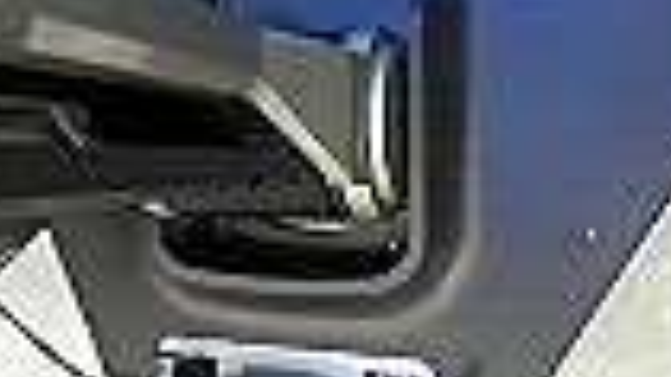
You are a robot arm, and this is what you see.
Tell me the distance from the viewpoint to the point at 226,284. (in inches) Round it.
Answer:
15in.
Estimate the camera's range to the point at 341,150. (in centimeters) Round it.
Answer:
30cm.
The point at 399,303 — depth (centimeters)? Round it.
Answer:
38cm.
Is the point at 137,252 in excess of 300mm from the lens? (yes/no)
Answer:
Yes.
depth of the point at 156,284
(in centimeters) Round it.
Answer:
46cm.
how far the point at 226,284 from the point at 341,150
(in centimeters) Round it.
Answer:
14cm.
